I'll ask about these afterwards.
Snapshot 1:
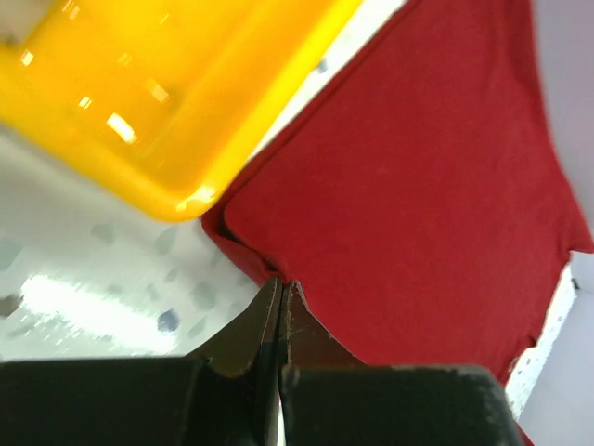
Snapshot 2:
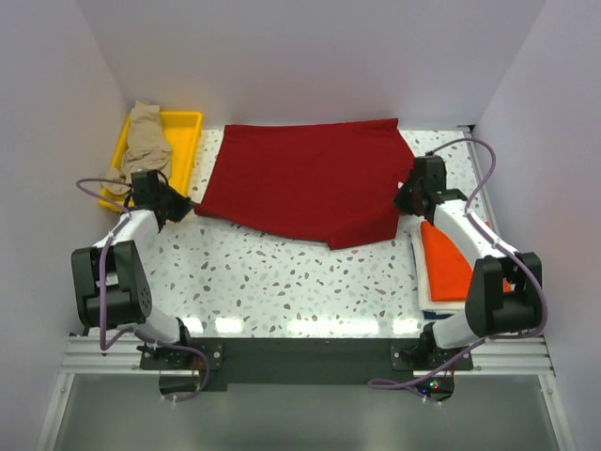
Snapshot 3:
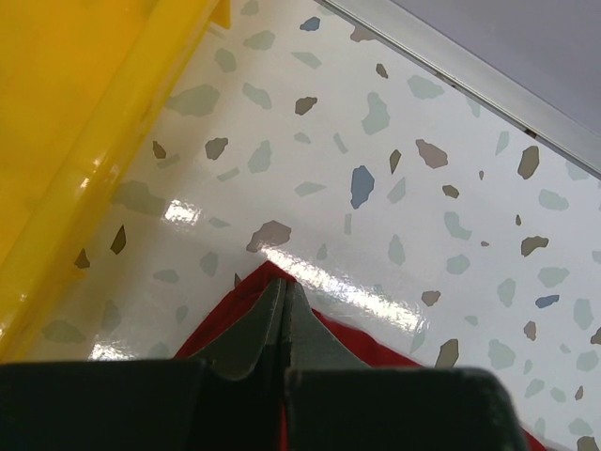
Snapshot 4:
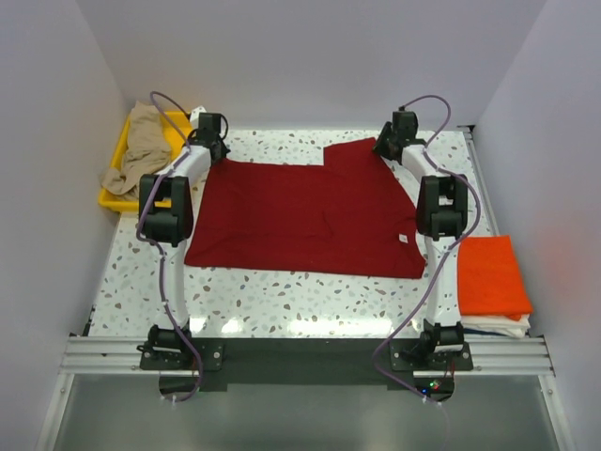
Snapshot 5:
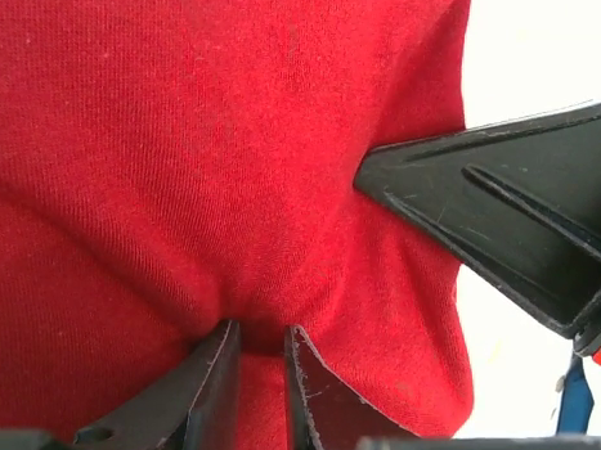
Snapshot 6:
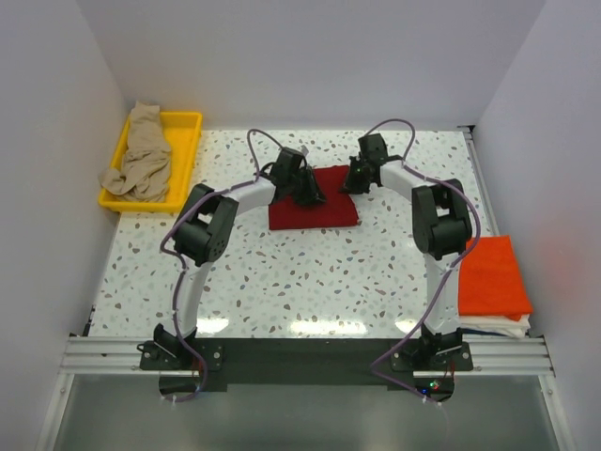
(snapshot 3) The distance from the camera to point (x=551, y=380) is twenty-one centimetres.
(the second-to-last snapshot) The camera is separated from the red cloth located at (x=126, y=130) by ten centimetres.
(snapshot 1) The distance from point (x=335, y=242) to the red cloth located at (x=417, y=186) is ten centimetres.
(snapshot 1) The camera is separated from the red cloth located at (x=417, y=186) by thirty-two centimetres.
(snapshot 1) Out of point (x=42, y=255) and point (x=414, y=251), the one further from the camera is point (x=414, y=251).
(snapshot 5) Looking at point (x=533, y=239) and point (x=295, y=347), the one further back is point (x=533, y=239).
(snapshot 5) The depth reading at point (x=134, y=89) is ten centimetres.
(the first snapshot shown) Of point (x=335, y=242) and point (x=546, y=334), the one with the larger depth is point (x=546, y=334).
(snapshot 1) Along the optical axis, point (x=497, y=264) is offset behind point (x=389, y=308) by thirteen centimetres.
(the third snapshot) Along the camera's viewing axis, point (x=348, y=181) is nineteen centimetres out.
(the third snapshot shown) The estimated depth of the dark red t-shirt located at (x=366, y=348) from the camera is nineteen centimetres.
